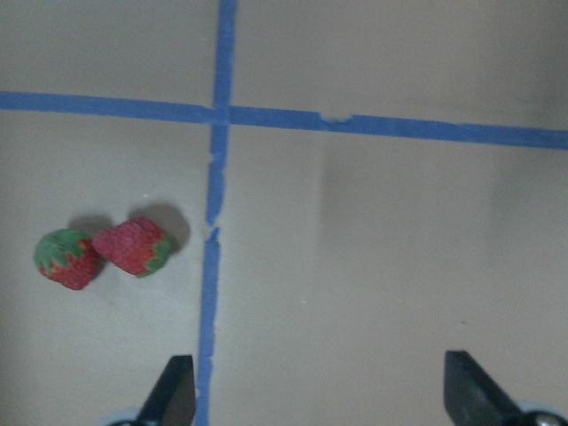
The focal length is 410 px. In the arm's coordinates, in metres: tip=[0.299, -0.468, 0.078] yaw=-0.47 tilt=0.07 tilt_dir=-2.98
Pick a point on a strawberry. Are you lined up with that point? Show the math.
Strawberry: pixel (137, 246)
Where the gripper would land: (315, 292)
Gap right in the picture ≈ -0.092 m
Gap up in the picture ≈ 0.035 m
Picture right, in the arm's axes = (cos(yaw), sin(yaw)) = (cos(-0.47), sin(-0.47)) = (0.892, -0.453)
Picture up, in the arm's axes = (-sin(yaw), cos(yaw)) = (0.453, 0.892)
Move = gap right * picture right + gap up * picture up = -0.092 * (0.892, -0.453) + 0.035 * (0.453, 0.892) = (-0.066, 0.073) m
Target = tip + move = (0.299, -0.468) + (-0.066, 0.073) = (0.233, -0.395) m
Length of the move = sqrt((-0.066)^2 + 0.073^2) = 0.098 m
Lined up (within 0.02 m)? 0.098 >= 0.02, so no
